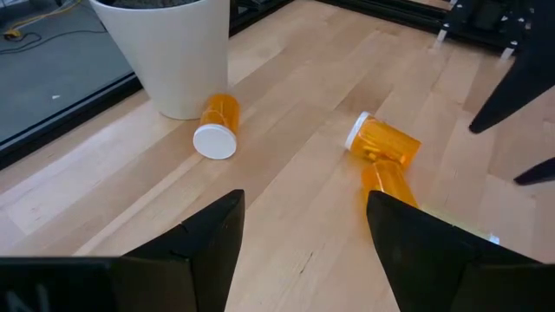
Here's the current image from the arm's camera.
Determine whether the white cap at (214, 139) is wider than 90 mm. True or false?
false
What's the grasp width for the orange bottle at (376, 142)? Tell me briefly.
Somewhere near 40 mm.
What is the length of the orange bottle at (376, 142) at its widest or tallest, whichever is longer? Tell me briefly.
I'd guess 68 mm.
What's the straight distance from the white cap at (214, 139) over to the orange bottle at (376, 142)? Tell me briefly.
They're about 170 mm apart.
